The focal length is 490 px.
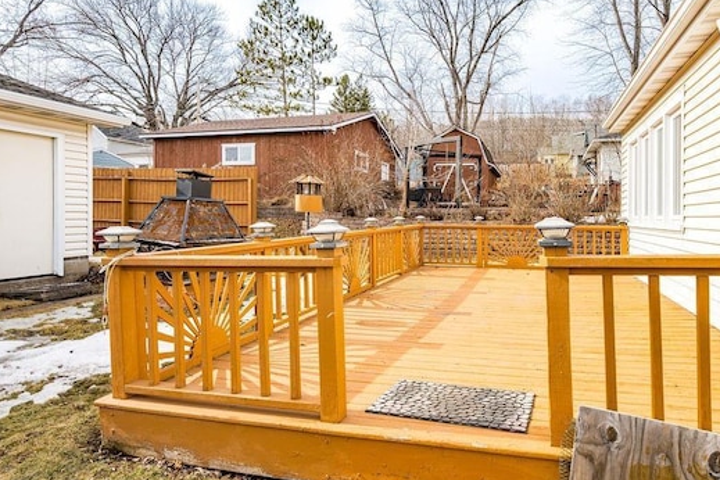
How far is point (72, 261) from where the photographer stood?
326 inches

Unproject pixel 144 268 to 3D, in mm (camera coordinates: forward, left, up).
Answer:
(2764, 1197, -158)

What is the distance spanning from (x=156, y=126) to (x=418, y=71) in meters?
14.1

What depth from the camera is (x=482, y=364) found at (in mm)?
3329

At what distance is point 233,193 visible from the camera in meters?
12.3

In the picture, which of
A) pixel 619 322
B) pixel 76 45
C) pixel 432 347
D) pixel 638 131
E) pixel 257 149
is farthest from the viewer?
pixel 76 45

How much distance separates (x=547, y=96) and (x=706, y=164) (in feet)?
97.6

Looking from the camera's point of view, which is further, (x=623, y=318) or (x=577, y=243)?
(x=577, y=243)

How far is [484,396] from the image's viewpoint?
2676 mm

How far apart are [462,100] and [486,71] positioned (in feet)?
5.80

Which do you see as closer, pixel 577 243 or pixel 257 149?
pixel 577 243

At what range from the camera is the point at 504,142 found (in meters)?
30.8

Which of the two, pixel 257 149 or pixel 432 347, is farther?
pixel 257 149

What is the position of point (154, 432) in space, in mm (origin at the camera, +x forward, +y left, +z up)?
(2681, 1106, -1038)

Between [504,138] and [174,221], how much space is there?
90.5 ft

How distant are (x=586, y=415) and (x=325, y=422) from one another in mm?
1166

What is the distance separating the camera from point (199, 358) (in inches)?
135

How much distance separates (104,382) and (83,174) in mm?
5761

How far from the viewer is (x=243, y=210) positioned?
12.2 m

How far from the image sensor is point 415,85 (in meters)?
24.4

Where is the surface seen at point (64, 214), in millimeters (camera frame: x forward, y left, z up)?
(8080, 4788, 418)

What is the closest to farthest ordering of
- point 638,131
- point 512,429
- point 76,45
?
point 512,429 → point 638,131 → point 76,45

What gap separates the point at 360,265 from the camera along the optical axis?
612 cm
